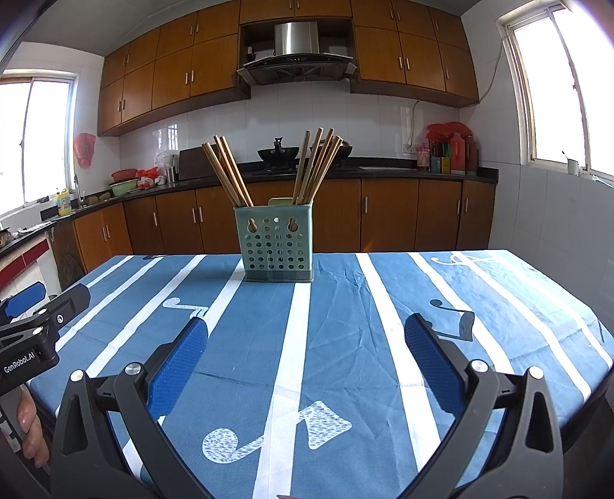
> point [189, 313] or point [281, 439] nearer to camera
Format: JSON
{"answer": "point [281, 439]"}
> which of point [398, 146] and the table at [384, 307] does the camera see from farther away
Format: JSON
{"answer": "point [398, 146]"}
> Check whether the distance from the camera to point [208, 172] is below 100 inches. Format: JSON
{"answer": true}
